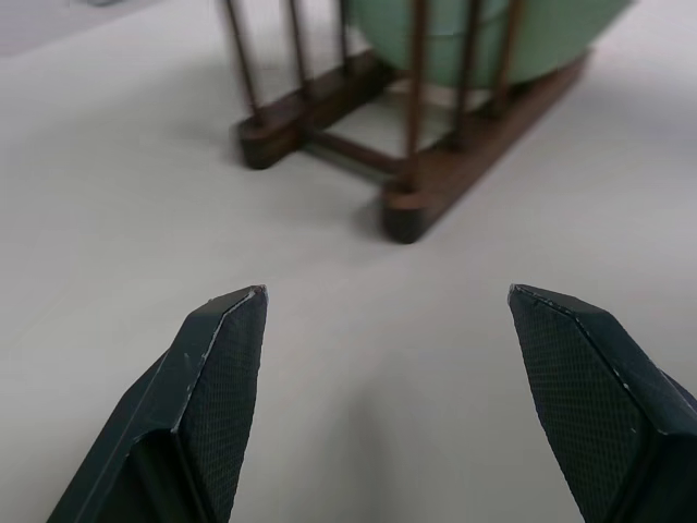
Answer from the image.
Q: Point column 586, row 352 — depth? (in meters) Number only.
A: 0.071
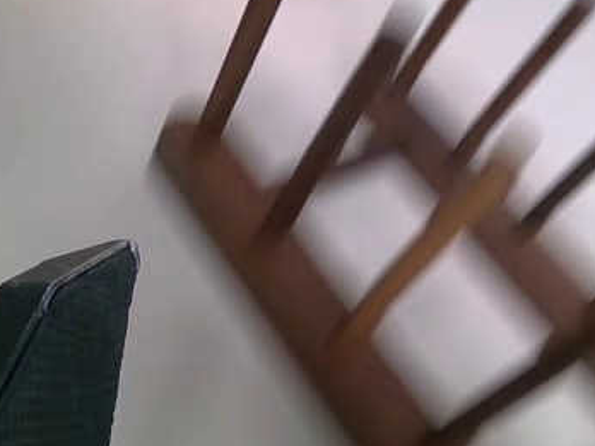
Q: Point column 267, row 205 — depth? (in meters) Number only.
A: 0.213
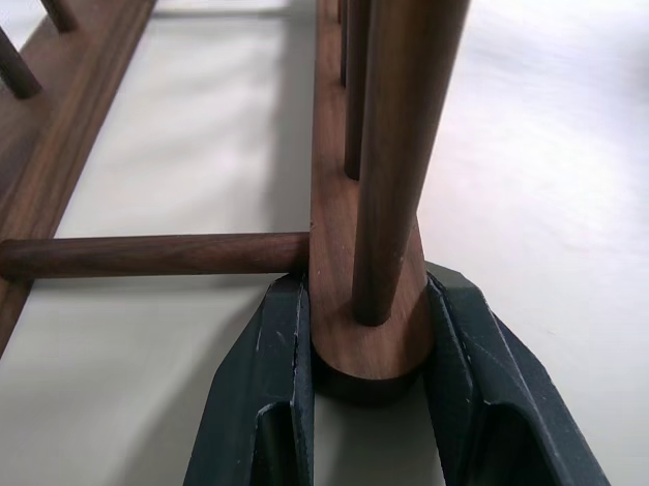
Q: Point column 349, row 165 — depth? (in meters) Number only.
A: 0.100
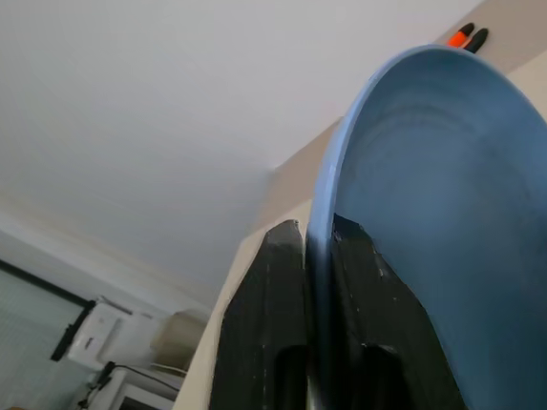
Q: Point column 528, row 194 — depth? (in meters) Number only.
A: 0.183
